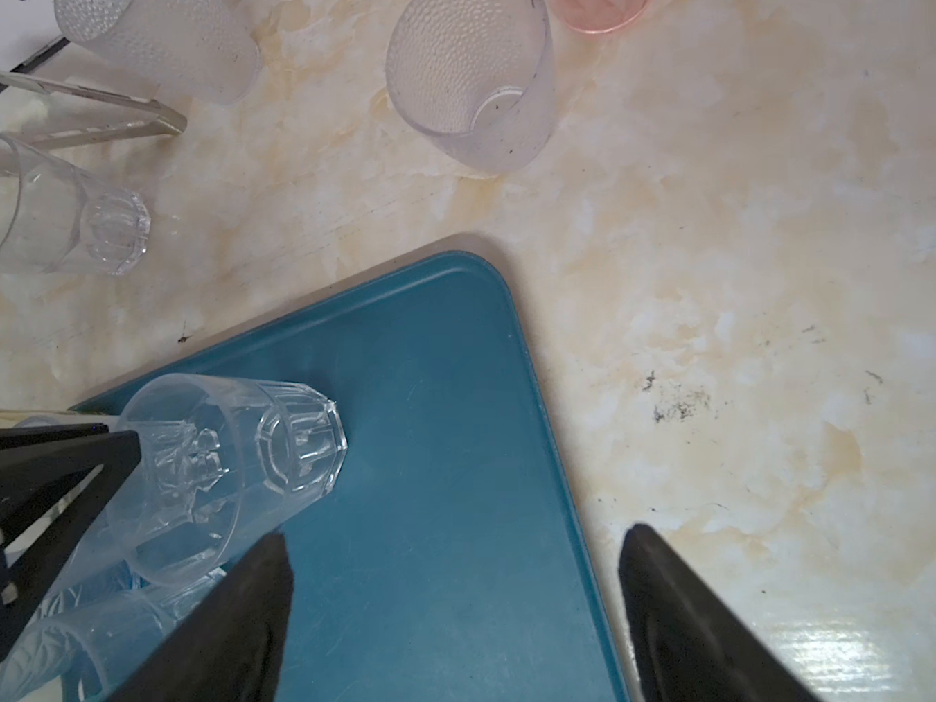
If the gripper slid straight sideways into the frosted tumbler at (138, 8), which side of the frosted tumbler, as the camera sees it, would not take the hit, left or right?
left

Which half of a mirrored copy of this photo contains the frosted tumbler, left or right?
right

